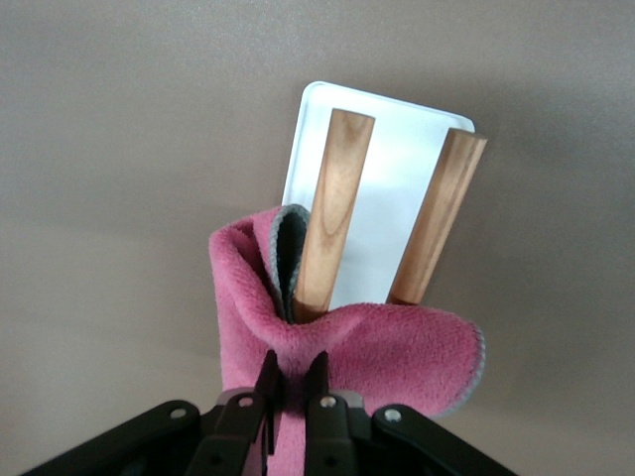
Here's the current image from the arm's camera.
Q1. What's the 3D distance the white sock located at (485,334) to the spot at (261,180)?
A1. I can't see the white sock here.

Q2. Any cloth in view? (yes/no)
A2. yes

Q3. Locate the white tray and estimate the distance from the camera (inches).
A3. (397,160), 9.6 inches

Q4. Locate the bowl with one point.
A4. No bowl in view, so I can't say.

